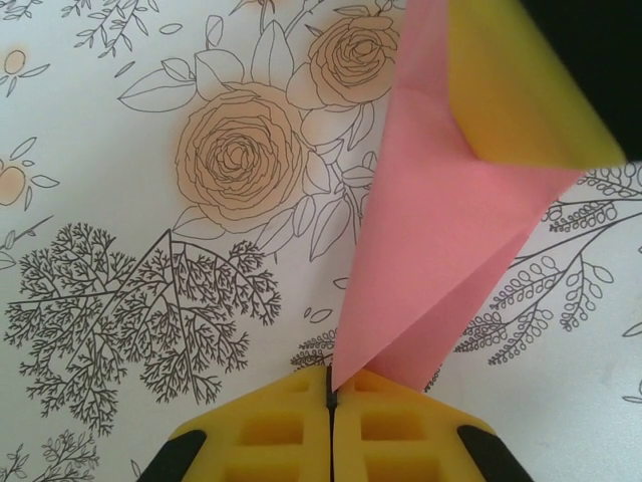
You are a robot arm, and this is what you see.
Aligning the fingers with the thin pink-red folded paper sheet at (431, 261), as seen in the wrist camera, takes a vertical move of 0.033 metres up.
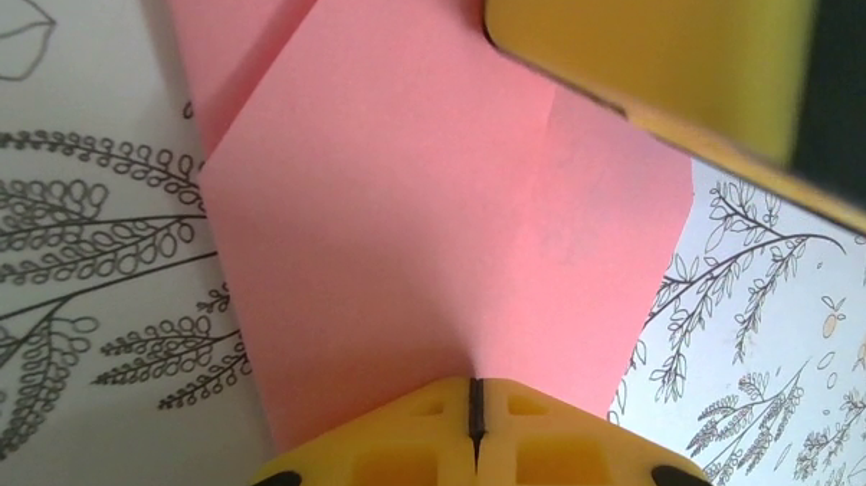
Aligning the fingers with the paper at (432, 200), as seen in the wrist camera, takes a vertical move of 0.037 metres up.
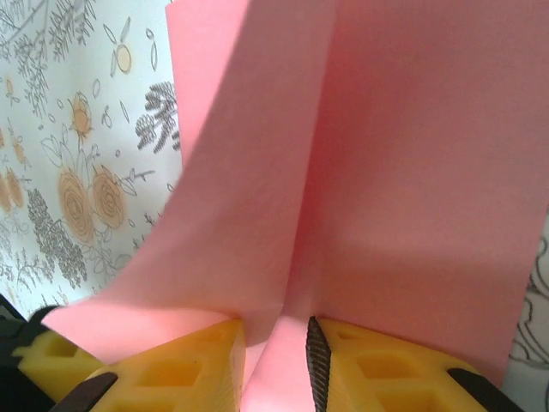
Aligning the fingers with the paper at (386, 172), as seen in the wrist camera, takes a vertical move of 0.049 metres up.
